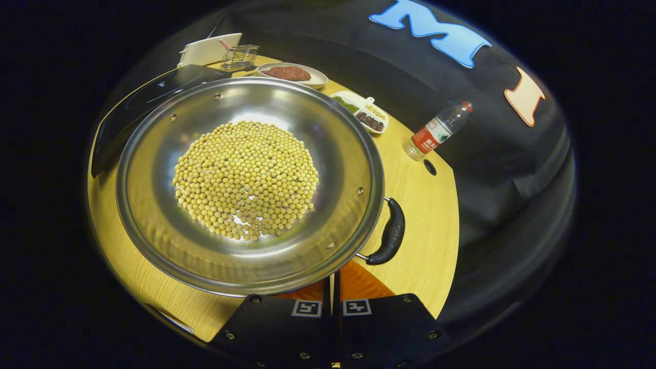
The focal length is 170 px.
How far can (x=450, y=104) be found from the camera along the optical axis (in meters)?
0.335

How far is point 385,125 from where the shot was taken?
14.76 inches

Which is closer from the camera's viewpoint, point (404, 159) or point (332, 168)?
point (332, 168)

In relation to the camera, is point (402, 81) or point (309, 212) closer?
point (309, 212)

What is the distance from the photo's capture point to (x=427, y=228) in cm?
25.9

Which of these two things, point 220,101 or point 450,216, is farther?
point 450,216

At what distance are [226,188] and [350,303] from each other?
6.21 inches

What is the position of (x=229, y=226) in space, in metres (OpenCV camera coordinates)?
(-0.095, 0.041, 0.133)

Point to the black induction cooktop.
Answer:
(148, 97)

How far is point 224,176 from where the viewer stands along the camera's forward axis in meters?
0.152

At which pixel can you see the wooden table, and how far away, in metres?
(425, 230), 0.253 metres

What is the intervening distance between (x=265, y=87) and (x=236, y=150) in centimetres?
11.1

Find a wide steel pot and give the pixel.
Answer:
(154, 215)

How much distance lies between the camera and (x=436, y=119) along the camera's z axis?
287mm

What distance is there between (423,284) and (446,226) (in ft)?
0.548

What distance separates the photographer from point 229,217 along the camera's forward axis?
137 mm

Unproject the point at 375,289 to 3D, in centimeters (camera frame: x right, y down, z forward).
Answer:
(2.9, 7.1, 8.2)

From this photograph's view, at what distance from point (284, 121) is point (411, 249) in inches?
11.40

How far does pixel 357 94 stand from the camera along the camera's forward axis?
46.3cm

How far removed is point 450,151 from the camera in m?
0.447
